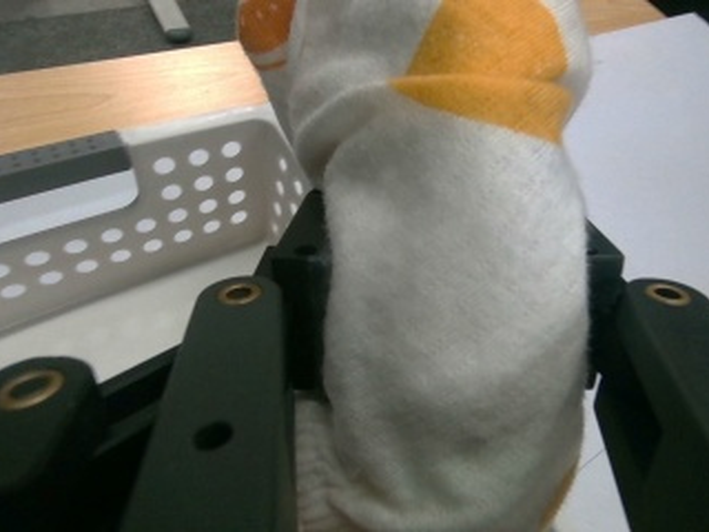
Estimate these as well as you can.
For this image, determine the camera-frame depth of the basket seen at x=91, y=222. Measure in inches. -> Depth: 8.4 in.
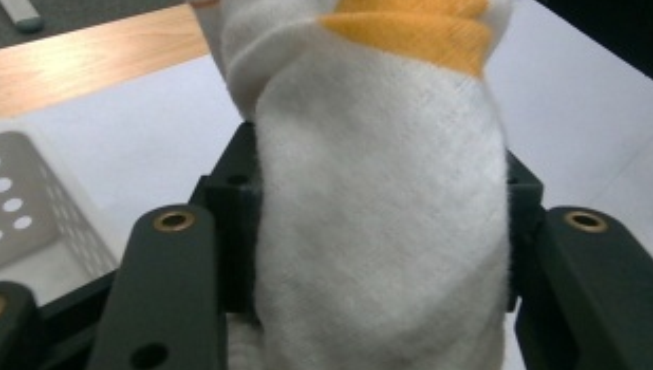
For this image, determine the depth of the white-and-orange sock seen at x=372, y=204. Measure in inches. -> Depth: 2.8 in.
